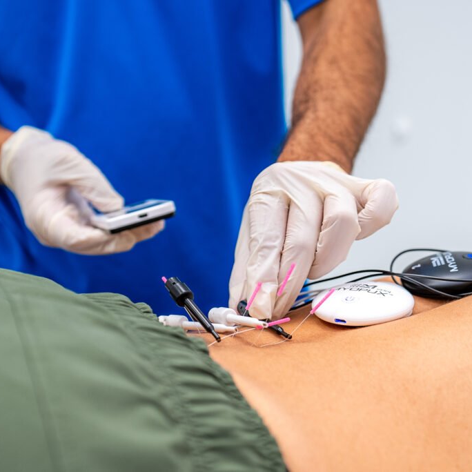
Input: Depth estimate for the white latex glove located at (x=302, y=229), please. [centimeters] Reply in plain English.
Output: About 45.3 cm.
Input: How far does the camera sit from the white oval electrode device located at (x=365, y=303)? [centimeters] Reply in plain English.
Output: Depth: 40.9 cm.
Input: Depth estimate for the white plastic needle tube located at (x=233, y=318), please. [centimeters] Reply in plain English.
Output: The white plastic needle tube located at (x=233, y=318) sits about 41.1 cm away.
